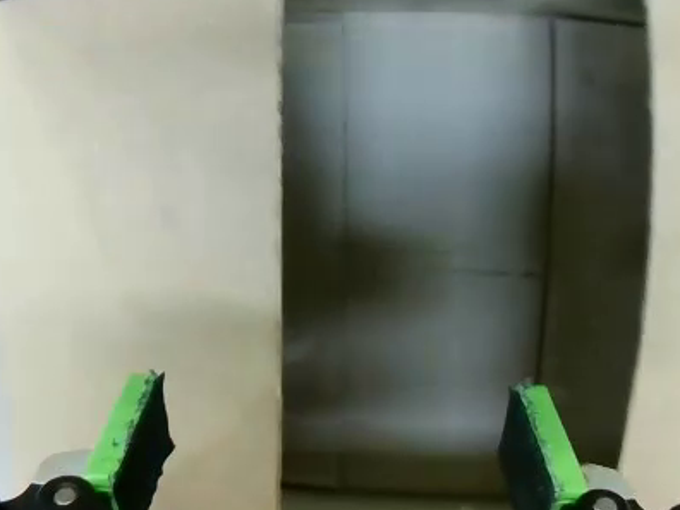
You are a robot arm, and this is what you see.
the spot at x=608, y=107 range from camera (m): 0.274
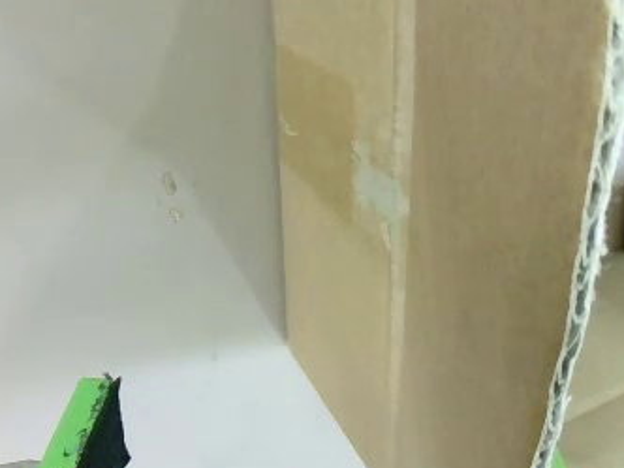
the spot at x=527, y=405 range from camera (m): 0.095
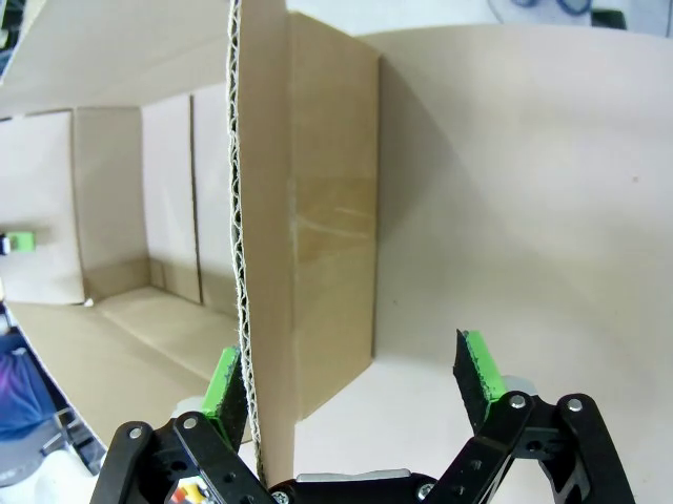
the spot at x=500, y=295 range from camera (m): 0.245
